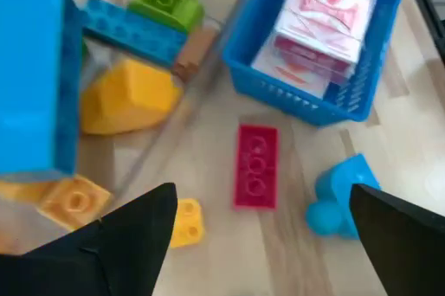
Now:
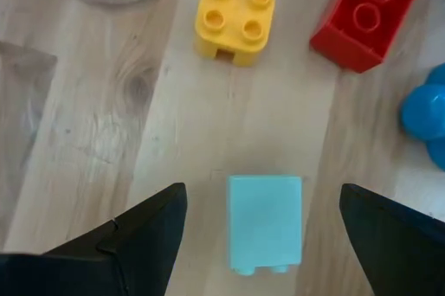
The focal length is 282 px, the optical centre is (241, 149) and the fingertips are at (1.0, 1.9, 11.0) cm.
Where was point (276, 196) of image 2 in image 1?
out of view
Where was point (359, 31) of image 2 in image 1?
[255, 197]
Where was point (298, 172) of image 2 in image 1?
[258, 291]
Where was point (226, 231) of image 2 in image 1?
out of view
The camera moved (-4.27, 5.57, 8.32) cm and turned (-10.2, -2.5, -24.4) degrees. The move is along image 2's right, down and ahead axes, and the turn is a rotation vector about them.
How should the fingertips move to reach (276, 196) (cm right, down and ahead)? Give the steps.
Match in image 1: out of view, so can't triangulate
Depth ~ 12.3 cm
Right of the camera = (x - centre x) * depth / focal length = (276 - 241) * 12.3 / 282 = 1.5 cm
Down from the camera = (y - centre y) * depth / focal length = (196 - 149) * 12.3 / 282 = 2.1 cm
Offset = (right, down, depth) - fingertips = (1.5, 2.1, 12.3) - (1.0, 1.9, 11.0) = (0.5, 0.2, 1.3) cm
Between the fingers? maybe
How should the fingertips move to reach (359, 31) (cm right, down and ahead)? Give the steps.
Match in image 1: (255, 197)
Lens distortion: small
With the camera's turn undone = (255, 197) rotated by (10.2, 2.5, 24.4) degrees = (256, 152)
Disparity in y = 152 - 31 = 121 px
Pixels from centre = 152 - 149 = 3 px
Depth = (focal length * move down - pixels from centre * move ahead) / disparity = (282 * 5.57 - 3 * 8.32) / 121 = (1570.74 - 24.96) / 121 = 1545.78 / 121 = 12.8 cm
Right of the camera = (x - centre x) * depth / focal length = (359 - 241) * 12.8 / 282 = 5.4 cm
Down from the camera = (y - centre y) * depth / focal length = (31 - 149) * 12.8 / 282 = -5.4 cm
Offset = (right, down, depth) - fingertips = (5.4, -5.4, 12.8) - (1.0, 1.9, 11.0) = (4.4, -7.3, 1.8) cm
Between the fingers? no
